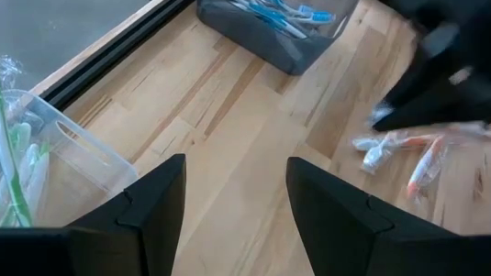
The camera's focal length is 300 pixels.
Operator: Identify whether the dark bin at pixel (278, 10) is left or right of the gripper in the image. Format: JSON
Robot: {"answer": "right"}
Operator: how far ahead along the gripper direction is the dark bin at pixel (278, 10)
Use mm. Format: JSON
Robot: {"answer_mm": 340}
